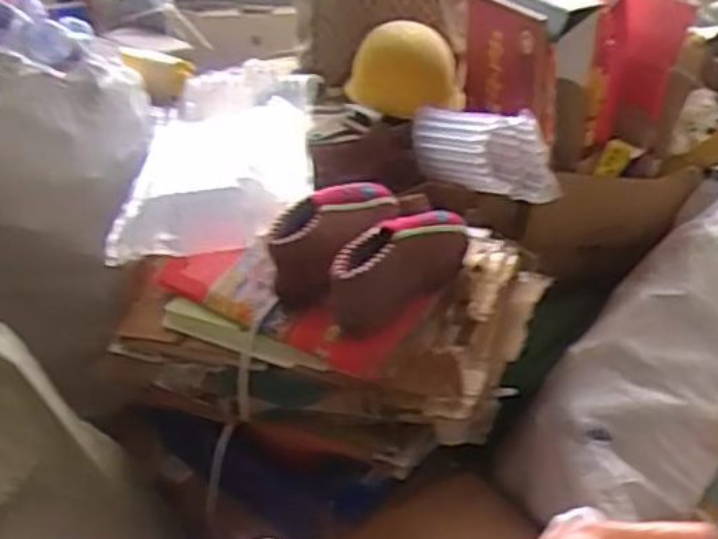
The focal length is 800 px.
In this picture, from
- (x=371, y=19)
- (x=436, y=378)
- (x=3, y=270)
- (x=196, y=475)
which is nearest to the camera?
(x=436, y=378)

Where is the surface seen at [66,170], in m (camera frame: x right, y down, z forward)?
(-0.498, -0.169, 1.391)

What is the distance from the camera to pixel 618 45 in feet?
4.589

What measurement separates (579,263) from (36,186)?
0.972m

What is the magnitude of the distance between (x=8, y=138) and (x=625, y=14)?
1046mm

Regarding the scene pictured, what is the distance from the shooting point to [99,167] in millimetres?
1409

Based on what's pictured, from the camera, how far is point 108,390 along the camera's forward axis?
144.1 cm

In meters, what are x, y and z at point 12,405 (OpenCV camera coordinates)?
(-0.490, 0.193, 1.162)

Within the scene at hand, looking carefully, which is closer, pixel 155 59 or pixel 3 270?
pixel 3 270

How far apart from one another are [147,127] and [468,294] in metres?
0.702

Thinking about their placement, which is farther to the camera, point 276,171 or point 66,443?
point 276,171

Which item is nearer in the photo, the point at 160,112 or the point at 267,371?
the point at 267,371

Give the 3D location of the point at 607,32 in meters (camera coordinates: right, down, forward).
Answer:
(0.427, -0.407, 1.362)

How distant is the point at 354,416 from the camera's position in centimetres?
122.2

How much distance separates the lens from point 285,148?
143.1 centimetres

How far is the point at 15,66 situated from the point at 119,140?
0.652 ft

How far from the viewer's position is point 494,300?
1244mm

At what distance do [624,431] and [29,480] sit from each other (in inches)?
34.29

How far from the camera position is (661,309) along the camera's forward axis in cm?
129.4

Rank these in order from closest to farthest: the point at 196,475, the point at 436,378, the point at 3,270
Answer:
the point at 436,378 < the point at 3,270 < the point at 196,475

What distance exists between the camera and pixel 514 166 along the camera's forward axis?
1.376 m

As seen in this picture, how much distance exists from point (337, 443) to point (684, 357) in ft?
1.873

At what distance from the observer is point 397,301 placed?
1.168 m
